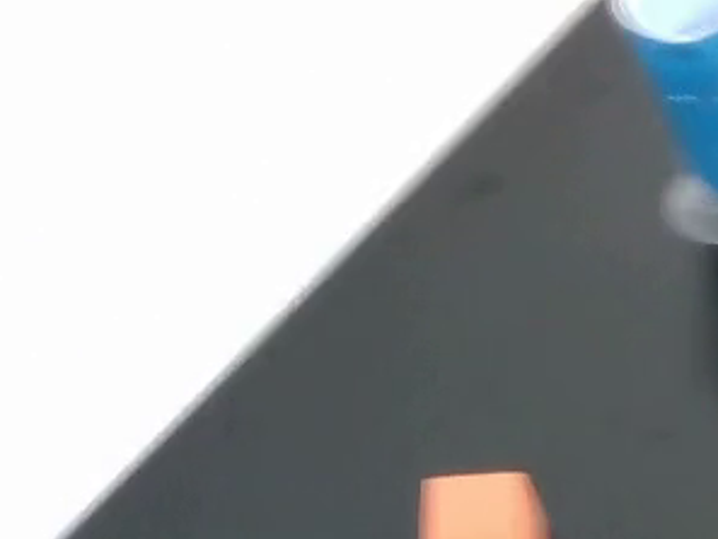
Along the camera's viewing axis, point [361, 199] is 746mm out.
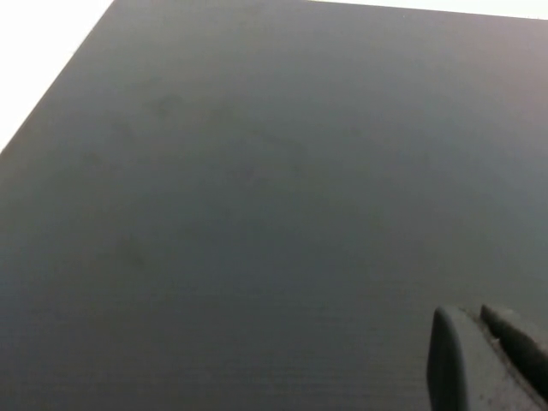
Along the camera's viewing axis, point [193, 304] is 233mm out.
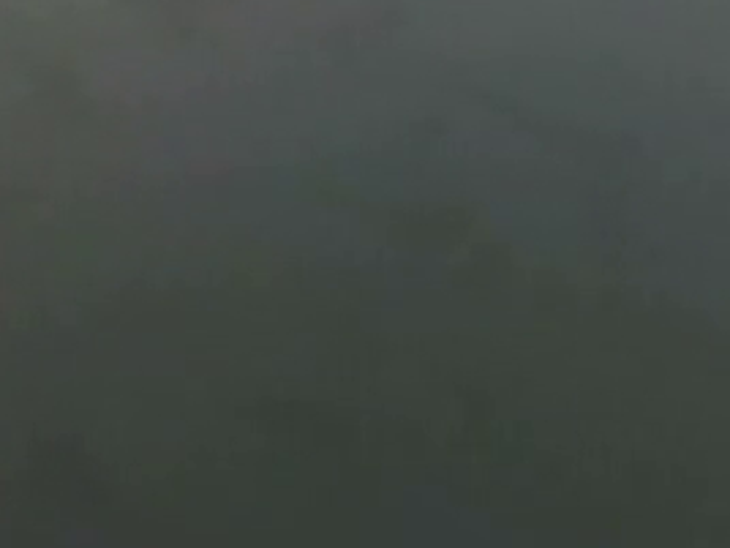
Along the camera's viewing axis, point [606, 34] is 364mm out.
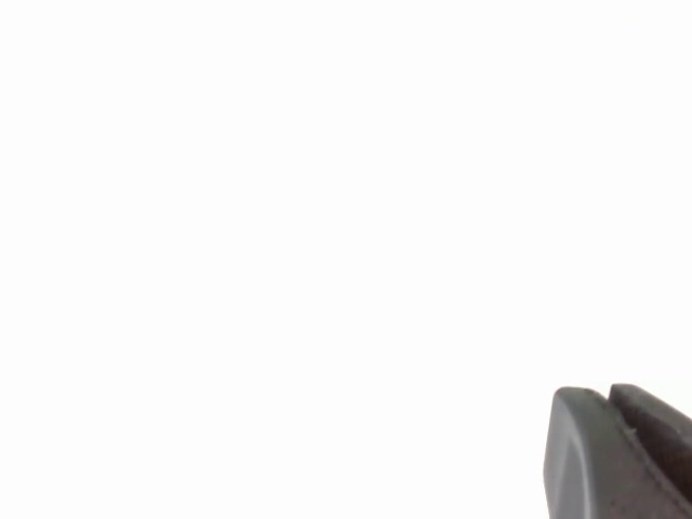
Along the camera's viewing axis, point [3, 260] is 502mm out.
